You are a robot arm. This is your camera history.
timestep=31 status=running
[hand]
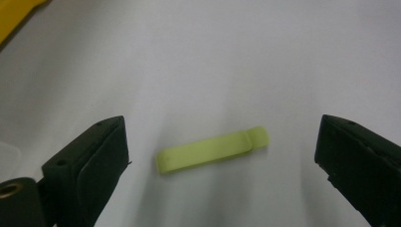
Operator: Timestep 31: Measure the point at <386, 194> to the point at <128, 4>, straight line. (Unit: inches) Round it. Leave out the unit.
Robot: 8
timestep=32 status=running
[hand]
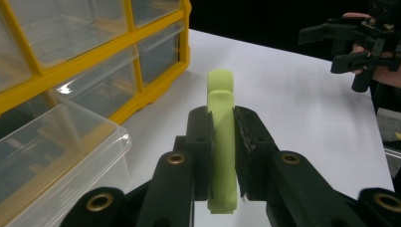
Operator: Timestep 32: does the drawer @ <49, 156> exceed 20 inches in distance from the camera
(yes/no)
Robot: no
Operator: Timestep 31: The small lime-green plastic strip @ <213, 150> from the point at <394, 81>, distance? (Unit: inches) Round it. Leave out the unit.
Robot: 6
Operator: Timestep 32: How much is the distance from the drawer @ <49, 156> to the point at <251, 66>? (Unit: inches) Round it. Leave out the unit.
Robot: 16
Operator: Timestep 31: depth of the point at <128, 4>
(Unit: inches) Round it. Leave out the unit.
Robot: 8
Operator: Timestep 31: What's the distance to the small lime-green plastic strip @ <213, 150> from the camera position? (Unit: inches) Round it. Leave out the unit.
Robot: 5
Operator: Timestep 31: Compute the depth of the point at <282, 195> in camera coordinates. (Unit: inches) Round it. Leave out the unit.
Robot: 5
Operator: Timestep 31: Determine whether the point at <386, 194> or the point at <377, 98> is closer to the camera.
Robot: point at <386, 194>
